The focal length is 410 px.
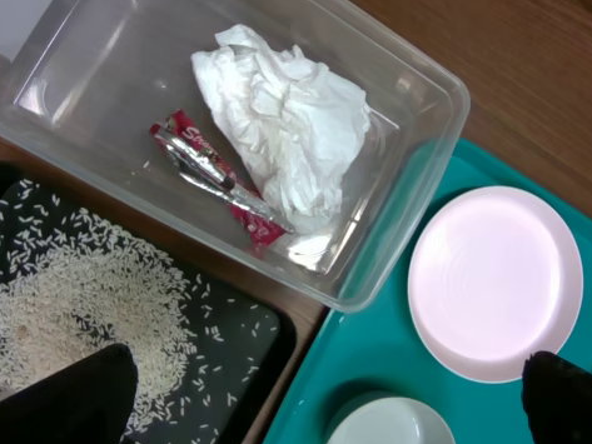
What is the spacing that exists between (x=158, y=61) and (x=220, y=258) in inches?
6.83

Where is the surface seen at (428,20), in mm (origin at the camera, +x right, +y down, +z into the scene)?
(130, -197, 387)

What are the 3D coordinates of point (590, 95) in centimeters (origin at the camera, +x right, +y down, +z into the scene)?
(31.6, -13.6, 40.7)

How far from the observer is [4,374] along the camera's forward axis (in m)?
0.337

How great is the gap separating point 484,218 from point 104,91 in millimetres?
357

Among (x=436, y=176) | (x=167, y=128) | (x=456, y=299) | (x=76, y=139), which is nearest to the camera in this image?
(x=436, y=176)

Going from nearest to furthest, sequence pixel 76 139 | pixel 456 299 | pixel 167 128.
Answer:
pixel 167 128, pixel 76 139, pixel 456 299

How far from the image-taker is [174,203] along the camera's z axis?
1.149ft

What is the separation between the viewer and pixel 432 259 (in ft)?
1.229

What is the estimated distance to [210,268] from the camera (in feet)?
1.175

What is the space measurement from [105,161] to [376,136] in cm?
23.1

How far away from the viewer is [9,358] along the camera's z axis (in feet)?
1.107

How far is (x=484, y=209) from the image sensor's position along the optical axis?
0.377m

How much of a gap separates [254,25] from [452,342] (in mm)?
342

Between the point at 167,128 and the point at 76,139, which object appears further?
the point at 76,139

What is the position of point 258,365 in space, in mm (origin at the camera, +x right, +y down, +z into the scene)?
(-32, 126, 359)

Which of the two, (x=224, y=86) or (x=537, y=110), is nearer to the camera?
(x=224, y=86)

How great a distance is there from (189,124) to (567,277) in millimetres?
384

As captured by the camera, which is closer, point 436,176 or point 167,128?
point 436,176

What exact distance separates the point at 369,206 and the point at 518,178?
0.497ft

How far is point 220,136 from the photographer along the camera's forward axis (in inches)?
13.86

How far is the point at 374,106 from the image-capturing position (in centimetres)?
36.6

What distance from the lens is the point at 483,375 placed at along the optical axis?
37.1 centimetres
